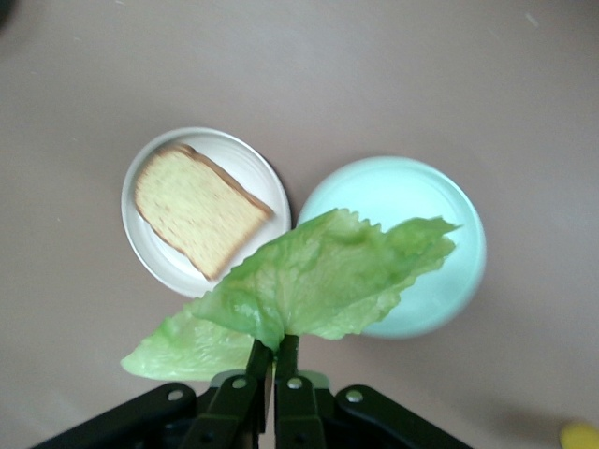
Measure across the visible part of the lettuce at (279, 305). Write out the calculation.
True span ≈ 13.8 cm
Endpoints: (151, 376), (440, 218)
Span in the image = sqrt((440 - 151)^2 + (376 - 218)^2) = 329 px
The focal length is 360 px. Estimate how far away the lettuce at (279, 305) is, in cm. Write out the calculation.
Distance from the camera = focal length * true span / span in the image = 360 * 13.8 / 329 = 15.1 cm
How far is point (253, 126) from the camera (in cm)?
40.5
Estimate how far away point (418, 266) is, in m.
0.143
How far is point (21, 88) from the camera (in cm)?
43.4
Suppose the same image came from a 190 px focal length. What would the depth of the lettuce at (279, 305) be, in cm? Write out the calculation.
Distance from the camera = focal length * true span / span in the image = 190 * 13.8 / 329 = 8.0 cm
